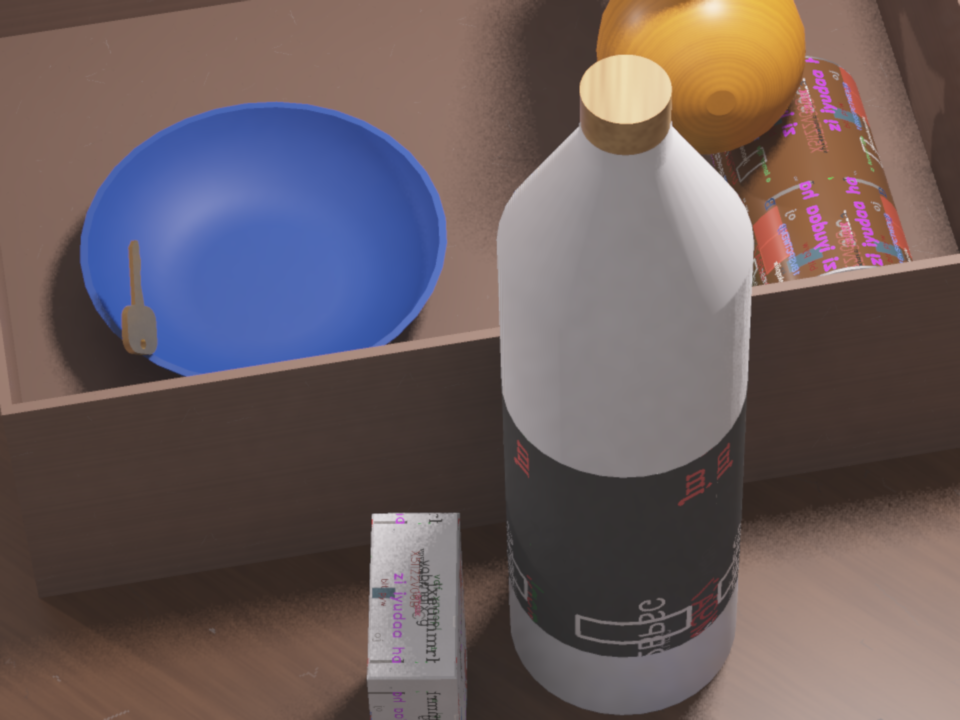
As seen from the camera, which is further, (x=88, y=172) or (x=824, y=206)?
(x=88, y=172)

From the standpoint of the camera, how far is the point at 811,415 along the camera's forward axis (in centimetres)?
155.3

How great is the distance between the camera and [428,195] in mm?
1633

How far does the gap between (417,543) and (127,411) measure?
0.398ft

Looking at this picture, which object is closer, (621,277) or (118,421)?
(621,277)

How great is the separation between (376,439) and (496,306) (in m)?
0.140

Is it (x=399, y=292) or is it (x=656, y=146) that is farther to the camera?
(x=399, y=292)

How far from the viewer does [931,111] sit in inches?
65.19

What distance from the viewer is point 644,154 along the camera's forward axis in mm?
1301

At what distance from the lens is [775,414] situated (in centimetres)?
154.8

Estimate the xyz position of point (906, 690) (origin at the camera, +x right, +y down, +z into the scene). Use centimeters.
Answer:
(16.3, 12.7, 151.9)

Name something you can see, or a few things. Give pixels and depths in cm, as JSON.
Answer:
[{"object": "bottle", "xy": [624, 402], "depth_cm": 135.8}, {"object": "bowl", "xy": [266, 237], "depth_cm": 165.5}]

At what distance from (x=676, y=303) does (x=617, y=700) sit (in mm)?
233

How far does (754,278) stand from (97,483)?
280 millimetres

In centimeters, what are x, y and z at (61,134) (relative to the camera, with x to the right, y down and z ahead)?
(-17.9, -9.7, 169.8)

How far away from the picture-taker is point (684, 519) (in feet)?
4.664

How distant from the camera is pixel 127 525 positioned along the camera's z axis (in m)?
1.528

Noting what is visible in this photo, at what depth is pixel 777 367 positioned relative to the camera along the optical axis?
1.524 meters
